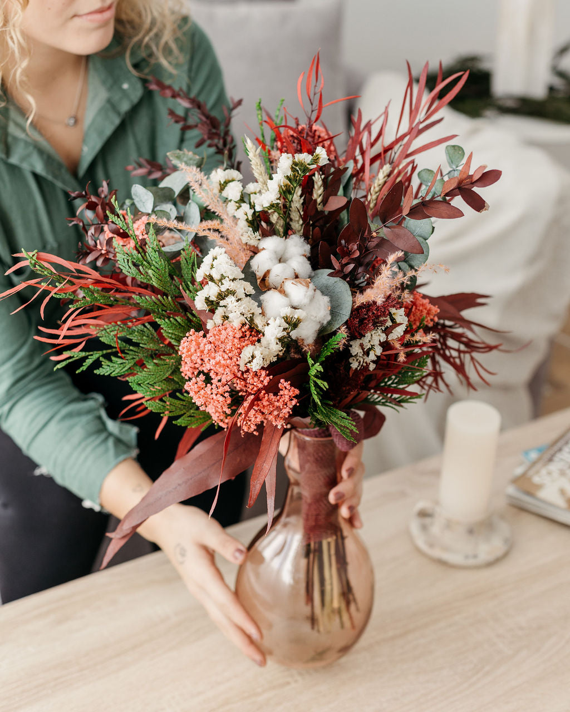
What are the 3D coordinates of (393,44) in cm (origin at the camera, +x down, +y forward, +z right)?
(-129, 271, 45)

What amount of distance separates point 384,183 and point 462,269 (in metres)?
1.07

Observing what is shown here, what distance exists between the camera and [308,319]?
0.41 metres

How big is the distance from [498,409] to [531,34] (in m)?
1.51

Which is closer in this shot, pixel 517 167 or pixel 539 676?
pixel 539 676

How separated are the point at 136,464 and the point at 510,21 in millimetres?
2194

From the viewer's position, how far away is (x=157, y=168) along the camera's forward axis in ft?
1.82

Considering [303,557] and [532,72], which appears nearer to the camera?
[303,557]

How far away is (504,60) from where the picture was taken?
2367mm

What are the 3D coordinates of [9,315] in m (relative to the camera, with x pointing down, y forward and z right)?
(-0.05, 0.85, -0.36)

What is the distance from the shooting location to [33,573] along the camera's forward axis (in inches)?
38.9

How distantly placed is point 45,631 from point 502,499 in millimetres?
570

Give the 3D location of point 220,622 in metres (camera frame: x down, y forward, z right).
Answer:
(0.25, 0.61, -0.06)

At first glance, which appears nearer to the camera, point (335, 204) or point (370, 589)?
point (335, 204)

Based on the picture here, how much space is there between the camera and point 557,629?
2.21 feet

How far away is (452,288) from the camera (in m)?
1.46

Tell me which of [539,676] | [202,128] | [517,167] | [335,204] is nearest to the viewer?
[335,204]

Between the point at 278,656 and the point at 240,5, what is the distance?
70.6 inches

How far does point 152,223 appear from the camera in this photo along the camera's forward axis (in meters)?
0.46

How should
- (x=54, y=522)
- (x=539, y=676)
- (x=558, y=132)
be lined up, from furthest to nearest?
(x=558, y=132) > (x=54, y=522) > (x=539, y=676)

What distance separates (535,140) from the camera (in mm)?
2223

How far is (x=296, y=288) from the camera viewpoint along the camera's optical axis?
1.31ft

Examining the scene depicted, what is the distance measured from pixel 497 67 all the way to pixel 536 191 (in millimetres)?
1280
